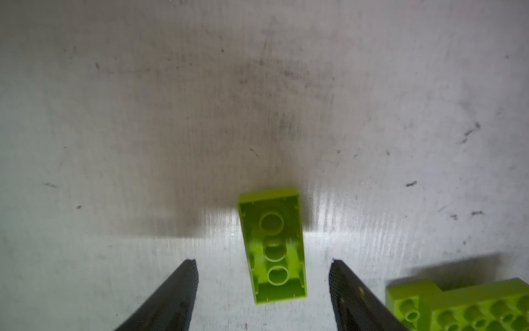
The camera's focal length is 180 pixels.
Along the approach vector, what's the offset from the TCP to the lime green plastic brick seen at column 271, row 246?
Around 9 millimeters to go.

